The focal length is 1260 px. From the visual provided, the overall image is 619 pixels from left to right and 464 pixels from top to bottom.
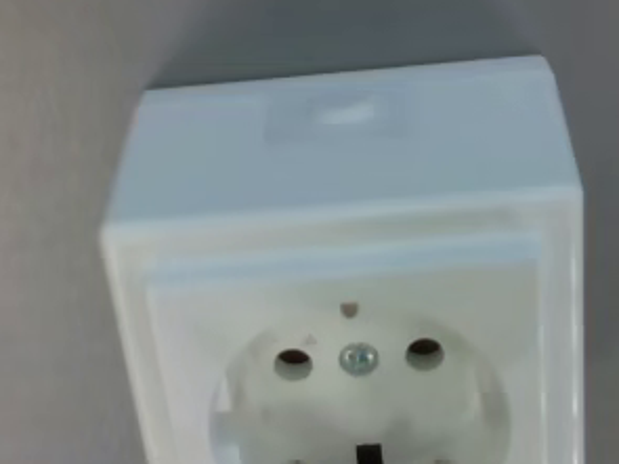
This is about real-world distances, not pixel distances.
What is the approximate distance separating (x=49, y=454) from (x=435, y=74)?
10.1 centimetres

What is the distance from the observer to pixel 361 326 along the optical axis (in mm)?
177

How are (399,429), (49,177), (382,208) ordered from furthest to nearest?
(49,177), (399,429), (382,208)

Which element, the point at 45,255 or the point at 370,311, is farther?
the point at 45,255

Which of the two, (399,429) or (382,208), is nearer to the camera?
(382,208)

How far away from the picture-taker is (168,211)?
161mm

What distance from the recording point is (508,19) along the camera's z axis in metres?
0.192

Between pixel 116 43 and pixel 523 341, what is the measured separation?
0.079m

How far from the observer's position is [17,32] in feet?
0.640

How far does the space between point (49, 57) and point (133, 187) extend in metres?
0.039

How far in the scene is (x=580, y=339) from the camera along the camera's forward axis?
0.162m

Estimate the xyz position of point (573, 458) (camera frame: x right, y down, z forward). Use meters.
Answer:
(0.036, 0.031, 0.169)

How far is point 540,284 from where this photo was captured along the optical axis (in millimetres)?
157

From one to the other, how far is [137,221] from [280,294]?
0.020 m

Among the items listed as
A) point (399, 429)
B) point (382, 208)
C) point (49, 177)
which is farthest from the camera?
point (49, 177)

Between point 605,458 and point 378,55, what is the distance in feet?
0.288

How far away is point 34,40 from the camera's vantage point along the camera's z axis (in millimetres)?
195

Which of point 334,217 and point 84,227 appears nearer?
point 334,217

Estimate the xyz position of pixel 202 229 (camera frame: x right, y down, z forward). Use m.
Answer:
(-0.013, 0.000, 0.158)

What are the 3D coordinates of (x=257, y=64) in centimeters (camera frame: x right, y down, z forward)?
(-0.8, -2.6, 19.6)

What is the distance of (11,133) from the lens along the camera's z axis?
0.203 m

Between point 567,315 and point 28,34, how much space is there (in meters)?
0.092

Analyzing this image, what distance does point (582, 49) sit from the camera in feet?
0.635
